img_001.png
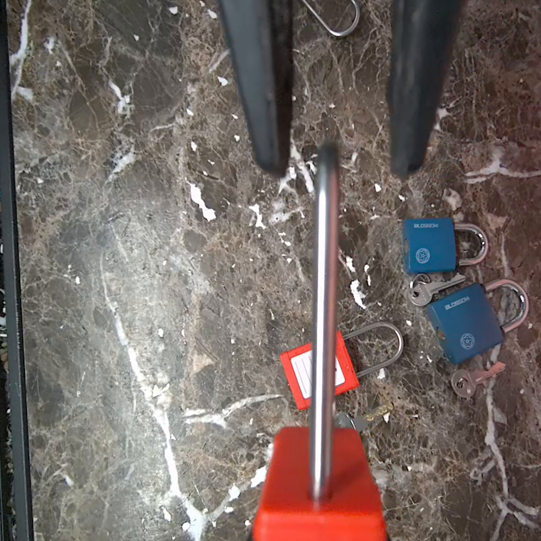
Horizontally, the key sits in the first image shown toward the right.
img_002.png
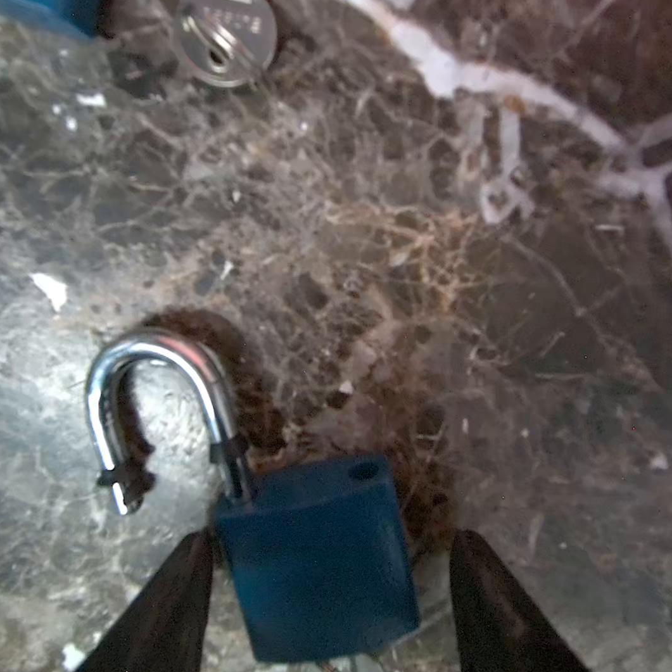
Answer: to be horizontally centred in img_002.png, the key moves right.
